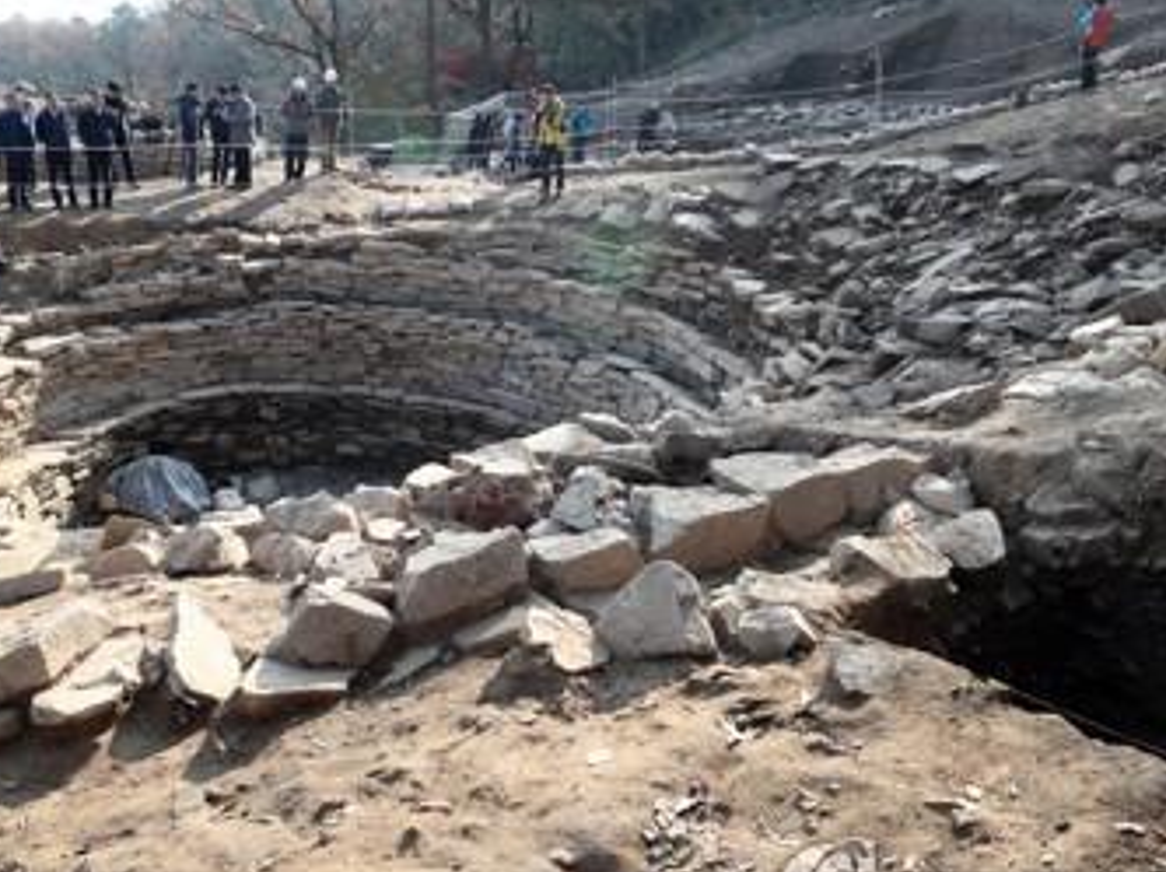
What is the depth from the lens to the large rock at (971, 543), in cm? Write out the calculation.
Opposite edges: (933, 546), (1000, 520)
Real span parallel to the image plane ≈ 28.5 cm
Span in pixels = √((1000 − 933)² + (546 − 520)²) = 72 px
Focal length ≈ 1310 px
Distance from the camera = focal length × real span ÷ span in pixels = 1310 × 28.5 ÷ 72 = 518.5 cm
